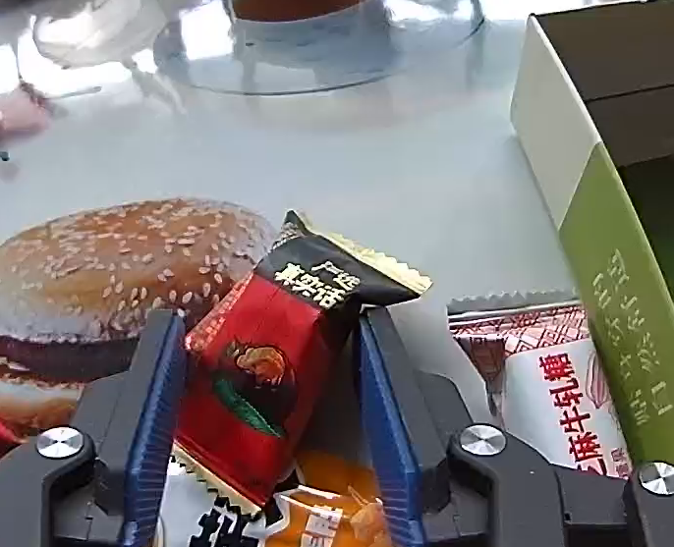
(1) Looking at this photo, is pixel (x=82, y=277) or pixel (x=65, y=10) farther from where the picture was taken?
Solution: pixel (x=65, y=10)
(2) Which is at a greater distance from the camera, pixel (x=272, y=126) or pixel (x=458, y=348)?
Solution: pixel (x=272, y=126)
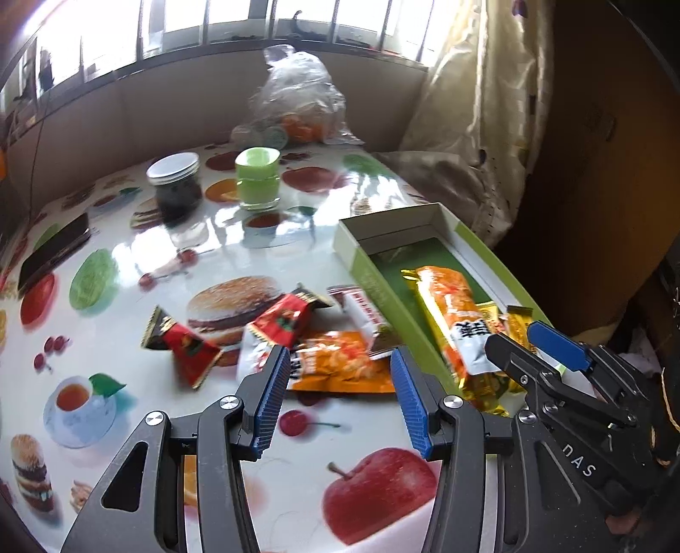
(3) Looking at this photo, is pixel (x=202, y=381) or pixel (x=322, y=209) farther from where the picture was taken?
Solution: pixel (x=322, y=209)
(4) Which is at a greater distance from the camera, pixel (x=226, y=142) or pixel (x=377, y=360)?
Solution: pixel (x=226, y=142)
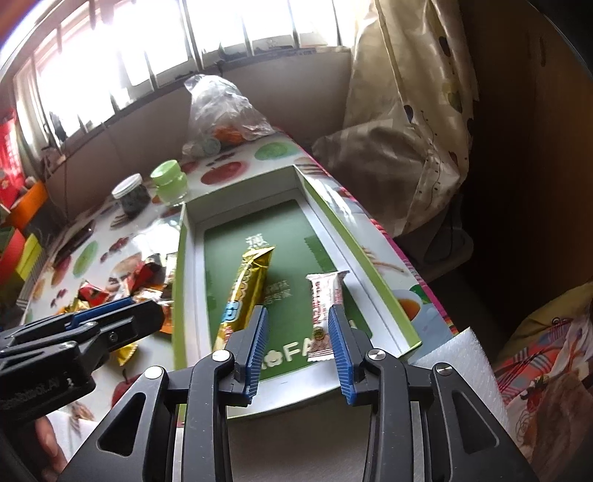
(5) Looking at this photo, is pixel (x=326, y=276) or pixel (x=254, y=212) farther from where the picture was taken?
Solution: pixel (x=254, y=212)
(6) Which is at a greater distance from the camera, pixel (x=262, y=384) or pixel (x=290, y=111)?
Solution: pixel (x=290, y=111)
